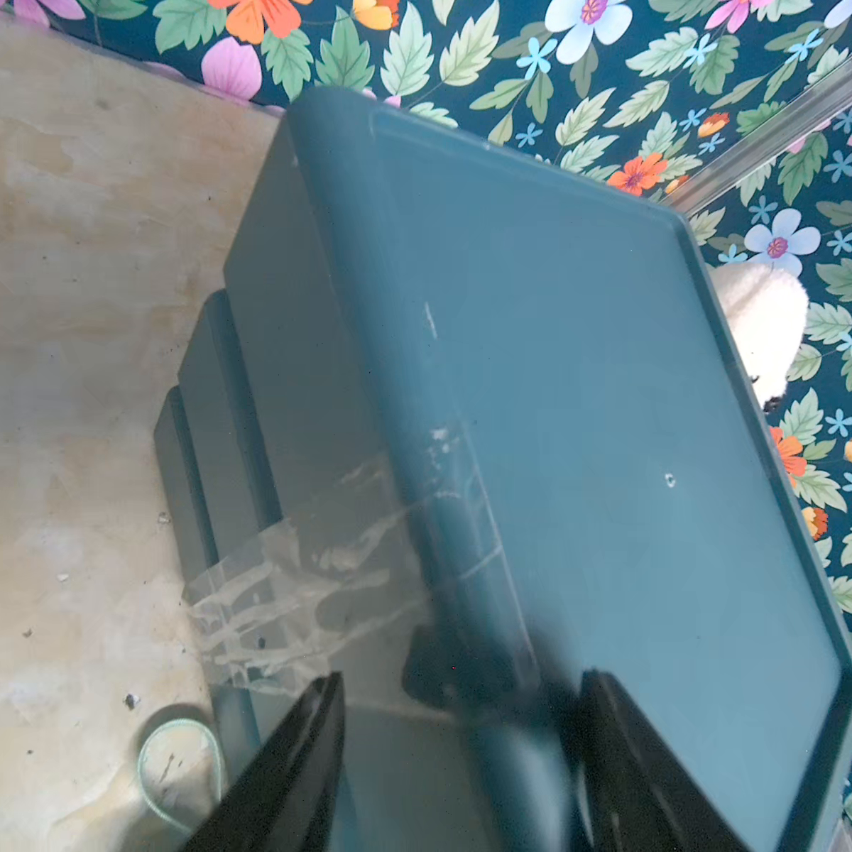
fingertips to the white plush dog: 41.0 cm
